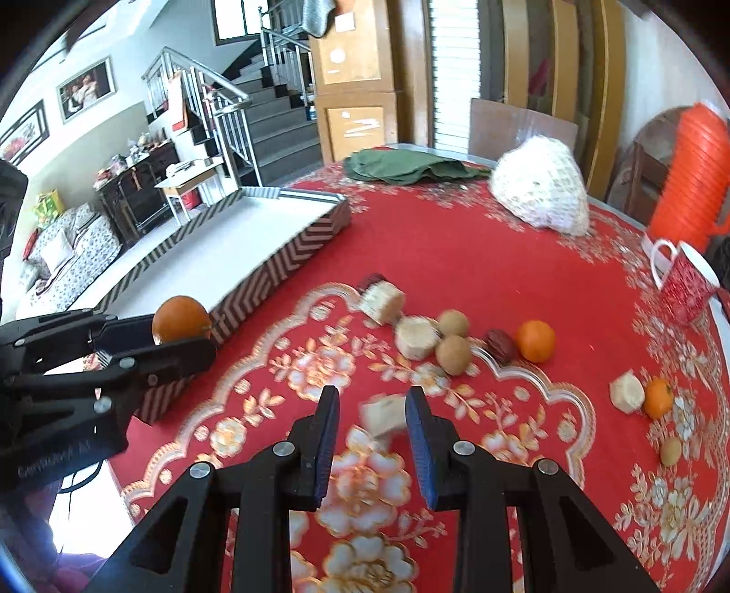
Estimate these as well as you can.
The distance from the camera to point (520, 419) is 16.9 cm.
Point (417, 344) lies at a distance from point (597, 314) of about 20.6 cm.
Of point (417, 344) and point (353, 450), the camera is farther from point (417, 344).
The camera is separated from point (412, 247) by 30.1 cm.
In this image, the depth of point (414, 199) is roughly 38.1 cm.
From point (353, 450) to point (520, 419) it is 11.7 cm.
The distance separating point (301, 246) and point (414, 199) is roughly 19.8 cm.
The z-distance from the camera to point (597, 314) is 22.0 cm.
